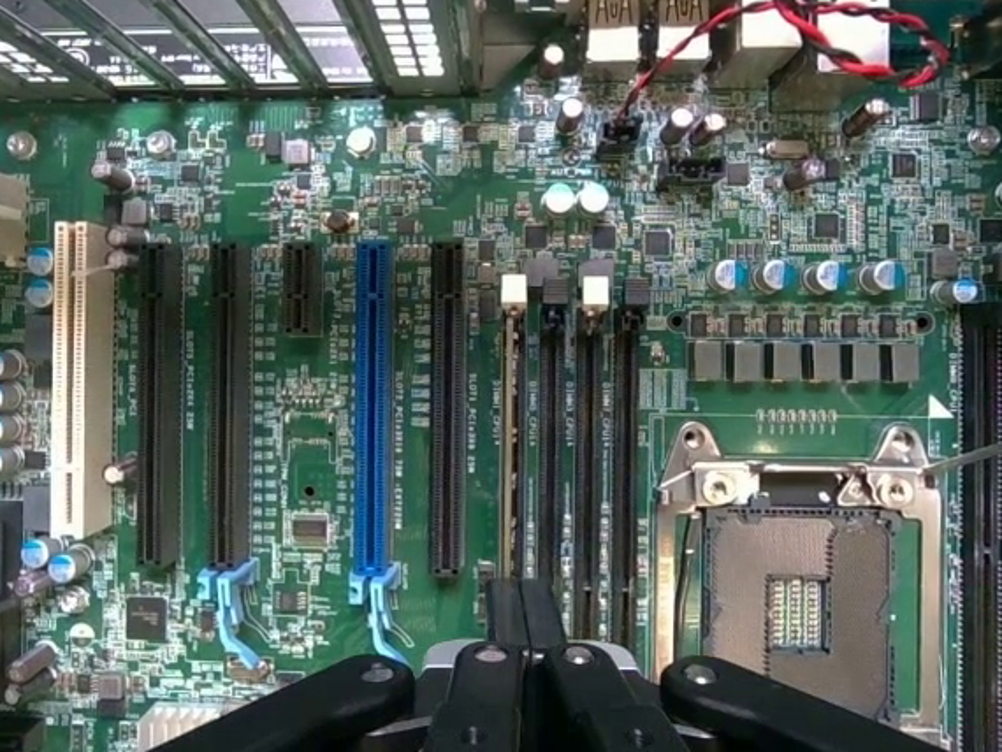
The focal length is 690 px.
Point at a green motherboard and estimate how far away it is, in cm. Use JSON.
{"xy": [522, 427], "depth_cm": 19.1}
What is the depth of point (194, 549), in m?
0.197
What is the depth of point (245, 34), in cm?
19.9
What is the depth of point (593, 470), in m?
0.190
